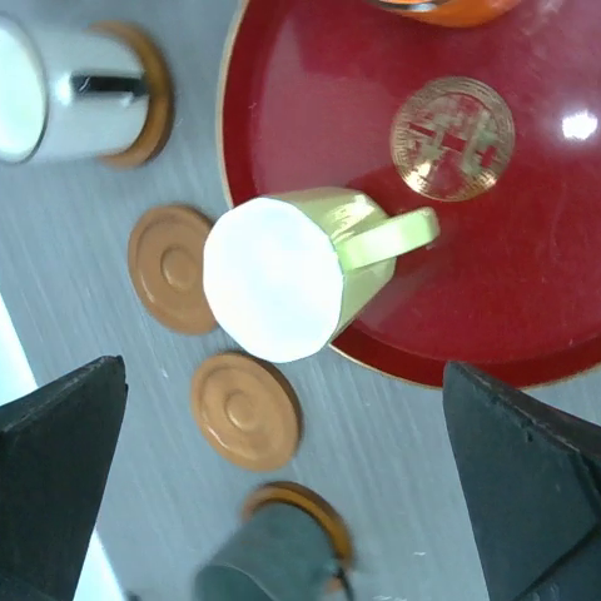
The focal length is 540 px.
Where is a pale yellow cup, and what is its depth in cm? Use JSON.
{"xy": [304, 247], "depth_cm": 25.5}
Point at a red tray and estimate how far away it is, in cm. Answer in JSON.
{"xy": [591, 144], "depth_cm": 28.2}
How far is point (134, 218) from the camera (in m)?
0.46
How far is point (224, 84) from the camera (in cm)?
35.4
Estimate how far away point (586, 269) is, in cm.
30.1
